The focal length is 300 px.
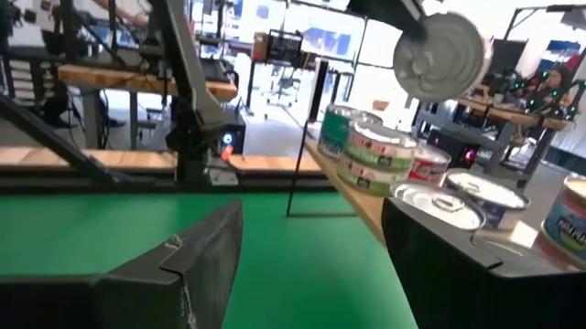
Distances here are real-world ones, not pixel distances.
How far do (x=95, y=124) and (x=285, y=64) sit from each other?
10.420 ft

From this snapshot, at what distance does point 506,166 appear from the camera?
10.381ft

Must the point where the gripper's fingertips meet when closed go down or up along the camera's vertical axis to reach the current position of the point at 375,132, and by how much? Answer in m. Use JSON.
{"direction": "up", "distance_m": 0.054}

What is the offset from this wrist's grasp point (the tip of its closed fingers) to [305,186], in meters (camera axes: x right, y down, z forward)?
(0.019, 0.032, 0.524)

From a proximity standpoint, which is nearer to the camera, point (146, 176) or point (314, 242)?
point (314, 242)

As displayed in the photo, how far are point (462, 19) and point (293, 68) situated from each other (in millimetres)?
4243

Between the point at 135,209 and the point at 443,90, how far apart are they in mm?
465

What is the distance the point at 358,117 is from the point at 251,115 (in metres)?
4.04

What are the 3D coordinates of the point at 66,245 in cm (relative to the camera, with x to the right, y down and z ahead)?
(-29.3, 10.7, 38.4)

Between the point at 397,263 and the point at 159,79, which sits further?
the point at 159,79

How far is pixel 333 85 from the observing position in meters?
4.91

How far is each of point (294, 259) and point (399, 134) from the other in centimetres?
23.0

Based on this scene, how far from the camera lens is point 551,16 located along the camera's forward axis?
11.034 ft

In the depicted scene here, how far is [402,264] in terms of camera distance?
92mm

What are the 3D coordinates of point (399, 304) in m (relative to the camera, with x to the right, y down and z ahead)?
(0.143, 0.187, 0.391)

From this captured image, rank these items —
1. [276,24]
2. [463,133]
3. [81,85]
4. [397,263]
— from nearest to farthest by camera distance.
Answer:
[397,263] < [81,85] < [463,133] < [276,24]

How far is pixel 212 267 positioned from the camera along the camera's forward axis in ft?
0.23

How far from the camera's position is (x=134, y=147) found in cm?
253.7

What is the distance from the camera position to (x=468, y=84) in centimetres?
27.5

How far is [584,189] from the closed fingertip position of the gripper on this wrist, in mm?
233

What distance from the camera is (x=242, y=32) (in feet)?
13.55

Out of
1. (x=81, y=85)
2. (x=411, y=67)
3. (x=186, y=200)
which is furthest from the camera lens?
(x=81, y=85)

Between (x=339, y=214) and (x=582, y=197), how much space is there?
1.282ft

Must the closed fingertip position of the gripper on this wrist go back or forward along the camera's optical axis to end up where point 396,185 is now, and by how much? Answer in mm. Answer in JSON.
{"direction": "forward", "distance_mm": 190}

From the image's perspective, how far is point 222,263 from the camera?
0.08m

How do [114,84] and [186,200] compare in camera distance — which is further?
[114,84]

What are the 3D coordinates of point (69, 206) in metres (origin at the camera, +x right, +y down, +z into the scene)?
(-0.343, 0.068, 0.457)
